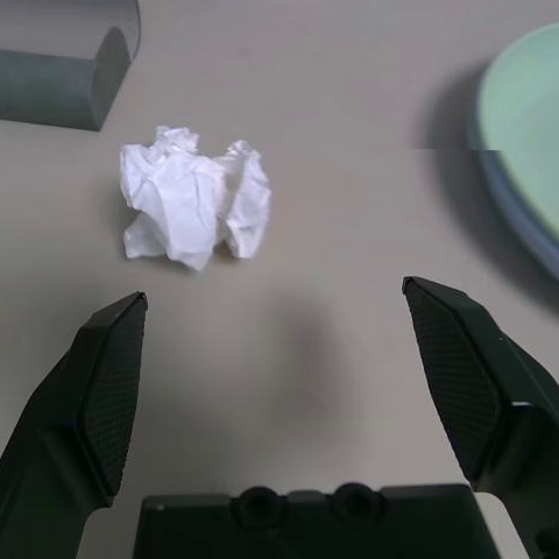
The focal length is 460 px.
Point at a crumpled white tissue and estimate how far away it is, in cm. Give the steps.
Location: (191, 207)
Edge pixels: (125, 198), (270, 198)
Span in the image = 270 - 125 = 145 px
Physical span ≈ 5.4 cm
Depth = focal length × physical span / span in the image = 460 × 5.4 / 145 = 17.1 cm
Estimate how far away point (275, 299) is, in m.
0.181
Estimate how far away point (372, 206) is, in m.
0.206
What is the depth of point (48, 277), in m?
0.184
